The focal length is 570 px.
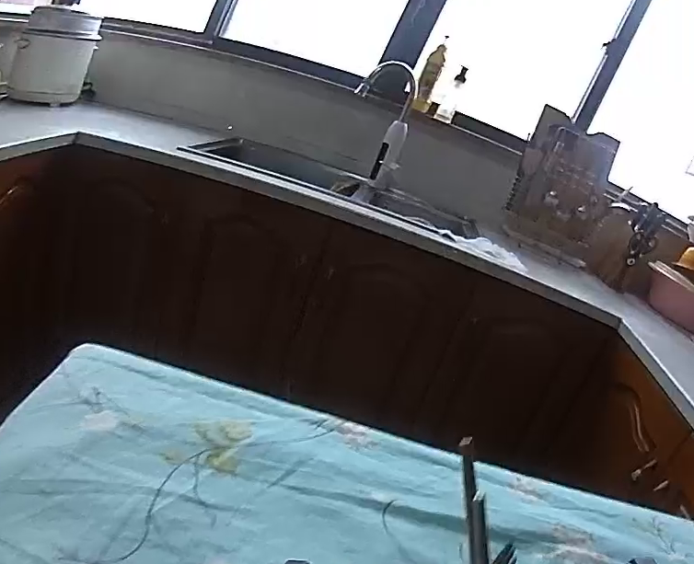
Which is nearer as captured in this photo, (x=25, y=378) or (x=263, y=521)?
(x=263, y=521)

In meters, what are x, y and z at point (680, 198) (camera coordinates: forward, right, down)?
(1.838, 1.197, -0.372)

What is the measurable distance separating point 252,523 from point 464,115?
1.678 m

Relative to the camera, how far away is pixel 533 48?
1792mm

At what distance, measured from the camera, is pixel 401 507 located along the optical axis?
1.439 ft

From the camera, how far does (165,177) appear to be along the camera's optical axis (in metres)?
1.271

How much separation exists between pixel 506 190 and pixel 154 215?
106.4cm

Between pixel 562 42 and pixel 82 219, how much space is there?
158.6 cm

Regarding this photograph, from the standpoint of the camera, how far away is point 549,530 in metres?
0.459

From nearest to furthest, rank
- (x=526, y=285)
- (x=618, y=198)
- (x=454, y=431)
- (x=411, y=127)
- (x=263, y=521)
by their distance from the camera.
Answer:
(x=263, y=521), (x=526, y=285), (x=454, y=431), (x=618, y=198), (x=411, y=127)

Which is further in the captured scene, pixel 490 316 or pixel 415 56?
pixel 415 56

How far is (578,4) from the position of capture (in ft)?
5.652

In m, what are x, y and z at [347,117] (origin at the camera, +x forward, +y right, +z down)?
(1.762, -0.016, -0.527)

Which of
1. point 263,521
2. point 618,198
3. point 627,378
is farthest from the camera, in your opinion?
point 618,198

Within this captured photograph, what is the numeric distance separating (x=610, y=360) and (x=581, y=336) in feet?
0.305

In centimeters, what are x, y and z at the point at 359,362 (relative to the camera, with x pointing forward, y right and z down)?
(136.2, 3.0, 19.5)

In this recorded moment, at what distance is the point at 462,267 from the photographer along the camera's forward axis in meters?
1.267

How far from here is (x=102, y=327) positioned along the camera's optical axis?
1.394 metres

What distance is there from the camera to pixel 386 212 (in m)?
1.331

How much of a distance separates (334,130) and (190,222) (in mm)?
663

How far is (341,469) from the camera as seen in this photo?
465 mm

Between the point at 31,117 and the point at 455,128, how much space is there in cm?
124.0
